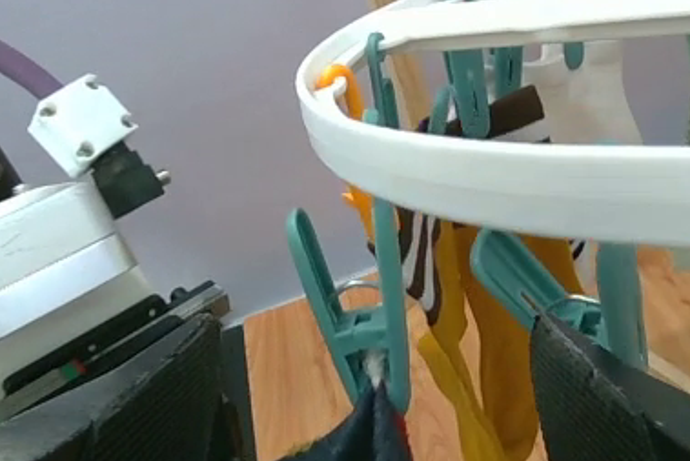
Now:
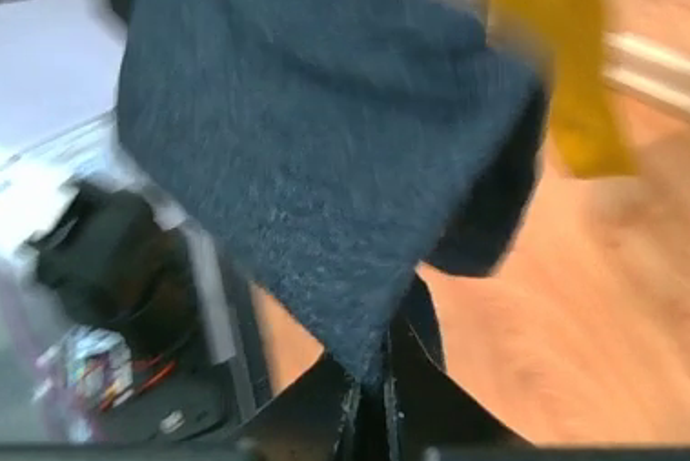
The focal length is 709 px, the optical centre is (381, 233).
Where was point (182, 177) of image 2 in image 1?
moved
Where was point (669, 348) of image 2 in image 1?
out of view
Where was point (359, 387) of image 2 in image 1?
on the gripper
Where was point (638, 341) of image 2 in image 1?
out of view
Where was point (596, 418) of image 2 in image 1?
out of view
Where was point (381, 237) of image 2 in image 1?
moved
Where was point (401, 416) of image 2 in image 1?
on the gripper
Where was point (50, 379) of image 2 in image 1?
out of view
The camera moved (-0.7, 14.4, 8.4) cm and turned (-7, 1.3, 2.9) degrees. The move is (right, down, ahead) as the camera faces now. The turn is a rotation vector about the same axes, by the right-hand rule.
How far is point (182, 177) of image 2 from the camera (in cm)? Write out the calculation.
Match in image 1: it moved, so can't triangulate
Depth by eye ≈ 11.8 cm
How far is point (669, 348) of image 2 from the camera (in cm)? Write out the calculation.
Match in image 1: out of view, so can't triangulate
Depth by eye ≈ 44.1 cm
